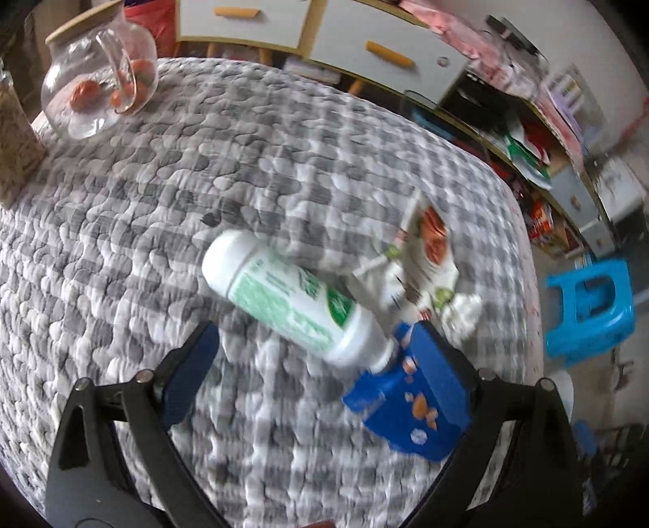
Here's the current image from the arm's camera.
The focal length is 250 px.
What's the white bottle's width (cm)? It measures about 3.4 centimetres.
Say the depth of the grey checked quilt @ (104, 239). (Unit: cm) It's 12.7 centimetres away.
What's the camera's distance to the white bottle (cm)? That's 11.6 centimetres.
